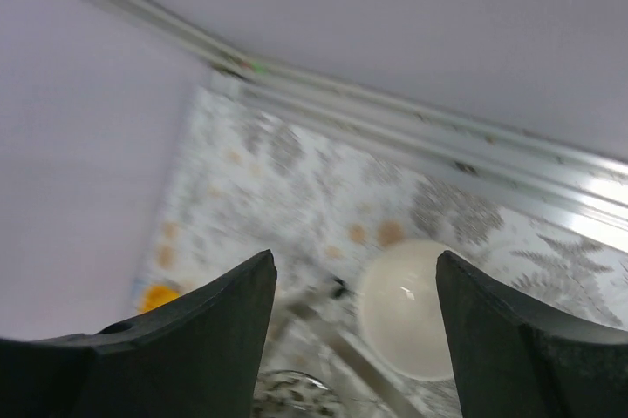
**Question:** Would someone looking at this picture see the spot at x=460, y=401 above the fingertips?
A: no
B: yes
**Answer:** A

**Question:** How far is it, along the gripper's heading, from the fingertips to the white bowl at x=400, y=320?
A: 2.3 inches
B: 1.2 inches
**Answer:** A

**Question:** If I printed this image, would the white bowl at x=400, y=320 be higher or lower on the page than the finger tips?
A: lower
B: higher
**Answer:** A

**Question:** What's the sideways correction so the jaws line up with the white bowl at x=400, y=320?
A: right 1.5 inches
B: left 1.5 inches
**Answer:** A

